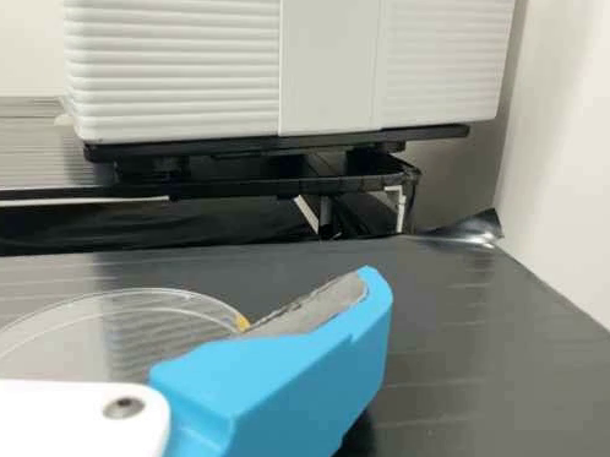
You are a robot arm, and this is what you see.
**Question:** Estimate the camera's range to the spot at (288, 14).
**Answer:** 34.0 cm.

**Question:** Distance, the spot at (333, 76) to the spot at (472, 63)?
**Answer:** 10.9 cm.

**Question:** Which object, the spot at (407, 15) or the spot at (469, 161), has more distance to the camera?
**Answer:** The spot at (469, 161).

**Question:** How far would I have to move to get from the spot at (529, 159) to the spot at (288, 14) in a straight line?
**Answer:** 22.0 cm.

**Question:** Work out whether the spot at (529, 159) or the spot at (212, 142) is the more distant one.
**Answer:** The spot at (529, 159).

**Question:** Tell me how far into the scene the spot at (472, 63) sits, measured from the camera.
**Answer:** 39.9 cm.

